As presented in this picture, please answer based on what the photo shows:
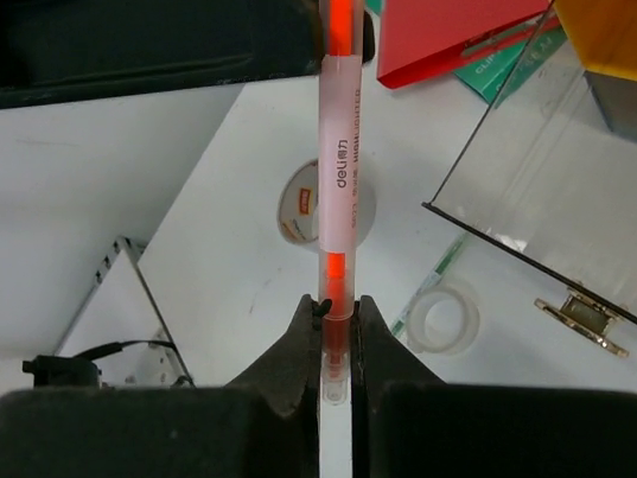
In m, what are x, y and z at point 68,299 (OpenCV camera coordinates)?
(-0.419, 0.101, 0.798)

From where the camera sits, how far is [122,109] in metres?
0.679

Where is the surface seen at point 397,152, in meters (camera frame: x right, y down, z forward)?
(0.074, -0.081, 0.431)

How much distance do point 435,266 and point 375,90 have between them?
206 mm

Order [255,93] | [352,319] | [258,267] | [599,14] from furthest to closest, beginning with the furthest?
1. [255,93]
2. [258,267]
3. [599,14]
4. [352,319]

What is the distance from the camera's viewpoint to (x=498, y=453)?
3.1 cm

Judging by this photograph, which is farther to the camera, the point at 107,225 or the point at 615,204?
the point at 107,225

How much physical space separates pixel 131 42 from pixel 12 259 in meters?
0.744

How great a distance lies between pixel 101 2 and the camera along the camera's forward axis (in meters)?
0.101

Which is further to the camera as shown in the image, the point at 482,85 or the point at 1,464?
the point at 482,85

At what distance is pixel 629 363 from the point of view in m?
0.266

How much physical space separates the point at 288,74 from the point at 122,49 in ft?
0.126

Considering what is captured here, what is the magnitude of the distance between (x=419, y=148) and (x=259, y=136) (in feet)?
0.797

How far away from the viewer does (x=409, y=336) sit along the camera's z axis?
36.8 cm

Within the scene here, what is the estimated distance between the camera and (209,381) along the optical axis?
1.693ft

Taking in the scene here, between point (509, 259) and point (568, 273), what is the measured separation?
0.042 m

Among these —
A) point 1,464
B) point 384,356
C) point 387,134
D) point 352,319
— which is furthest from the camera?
point 387,134

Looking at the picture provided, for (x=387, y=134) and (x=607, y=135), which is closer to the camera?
(x=607, y=135)

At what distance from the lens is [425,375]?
0.084 m

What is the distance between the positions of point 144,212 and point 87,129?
0.538 feet

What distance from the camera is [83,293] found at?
0.806 m

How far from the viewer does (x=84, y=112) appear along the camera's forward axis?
65.4 cm

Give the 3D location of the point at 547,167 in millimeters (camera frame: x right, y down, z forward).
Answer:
(168, -52, 333)
